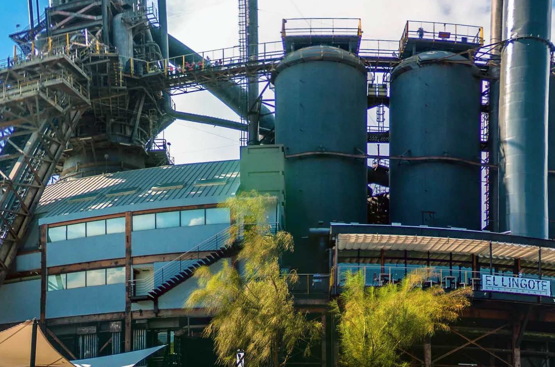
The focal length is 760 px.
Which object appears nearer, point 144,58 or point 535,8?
point 535,8

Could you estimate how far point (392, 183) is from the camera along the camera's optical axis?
187 ft

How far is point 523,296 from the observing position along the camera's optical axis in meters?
39.6

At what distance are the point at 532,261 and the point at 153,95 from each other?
33.9m

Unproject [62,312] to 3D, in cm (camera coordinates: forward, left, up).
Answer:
(4956, 1399, -839)

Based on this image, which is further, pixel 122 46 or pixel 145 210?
pixel 122 46

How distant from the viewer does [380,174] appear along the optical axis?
6317cm

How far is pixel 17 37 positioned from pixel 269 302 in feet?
152

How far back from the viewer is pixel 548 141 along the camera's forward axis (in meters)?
54.8

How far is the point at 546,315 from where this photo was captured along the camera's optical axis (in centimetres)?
4228

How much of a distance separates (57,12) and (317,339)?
1497 inches

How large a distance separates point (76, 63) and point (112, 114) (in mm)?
5970

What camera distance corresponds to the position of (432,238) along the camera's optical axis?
40.7 m

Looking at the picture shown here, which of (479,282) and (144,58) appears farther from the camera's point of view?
(144,58)

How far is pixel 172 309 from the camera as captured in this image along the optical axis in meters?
44.4

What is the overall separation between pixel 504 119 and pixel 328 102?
40.6 ft

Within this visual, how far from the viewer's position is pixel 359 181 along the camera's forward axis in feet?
181

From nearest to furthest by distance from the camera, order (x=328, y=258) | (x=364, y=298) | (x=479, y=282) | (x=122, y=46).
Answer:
(x=364, y=298)
(x=479, y=282)
(x=328, y=258)
(x=122, y=46)

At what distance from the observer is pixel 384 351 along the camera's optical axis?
26.5 m

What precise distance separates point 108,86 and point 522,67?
3071 cm

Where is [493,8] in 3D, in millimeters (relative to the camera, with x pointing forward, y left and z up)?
(59183, -16655, 13498)

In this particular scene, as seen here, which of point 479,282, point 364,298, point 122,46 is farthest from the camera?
point 122,46

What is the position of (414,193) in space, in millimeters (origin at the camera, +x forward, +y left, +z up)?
(54227, -9664, -725)
